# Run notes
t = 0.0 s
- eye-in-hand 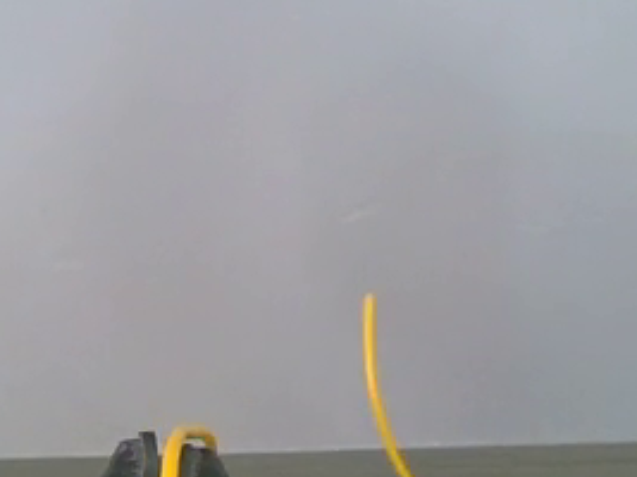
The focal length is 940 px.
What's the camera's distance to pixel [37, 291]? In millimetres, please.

558 millimeters

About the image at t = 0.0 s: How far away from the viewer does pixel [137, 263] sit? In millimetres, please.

542 millimeters

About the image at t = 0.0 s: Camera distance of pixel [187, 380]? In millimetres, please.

610 millimeters

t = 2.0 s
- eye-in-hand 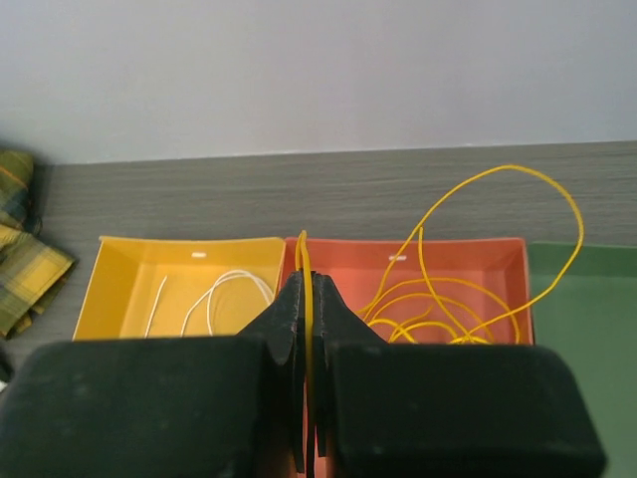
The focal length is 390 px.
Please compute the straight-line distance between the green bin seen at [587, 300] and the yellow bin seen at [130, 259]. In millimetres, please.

422 millimeters

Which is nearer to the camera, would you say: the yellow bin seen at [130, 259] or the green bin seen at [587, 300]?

the green bin

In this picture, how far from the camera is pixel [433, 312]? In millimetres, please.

334 millimeters

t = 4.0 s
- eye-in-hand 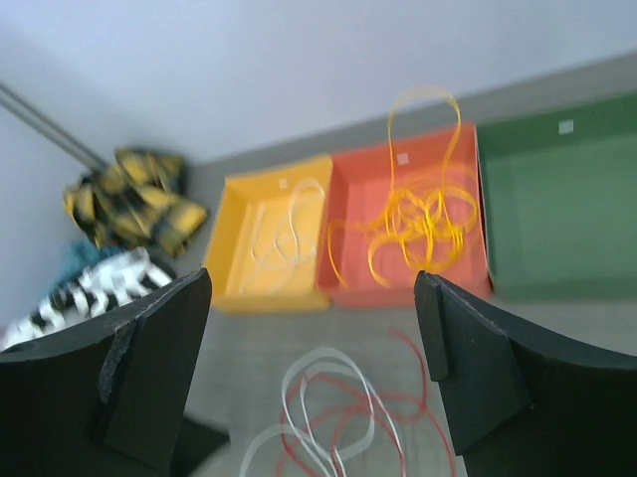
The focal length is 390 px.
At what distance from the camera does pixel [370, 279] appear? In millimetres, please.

478 millimeters

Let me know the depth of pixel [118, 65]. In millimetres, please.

609 millimeters

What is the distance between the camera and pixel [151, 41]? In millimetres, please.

561 millimeters

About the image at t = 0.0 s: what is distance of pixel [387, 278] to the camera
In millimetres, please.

546 millimeters

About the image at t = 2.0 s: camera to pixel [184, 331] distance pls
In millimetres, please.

376 millimeters

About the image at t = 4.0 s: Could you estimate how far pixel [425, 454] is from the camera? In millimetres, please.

361 millimeters

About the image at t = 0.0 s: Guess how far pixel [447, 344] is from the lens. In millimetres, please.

582 millimeters

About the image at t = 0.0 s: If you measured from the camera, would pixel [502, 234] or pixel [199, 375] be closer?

pixel [502, 234]

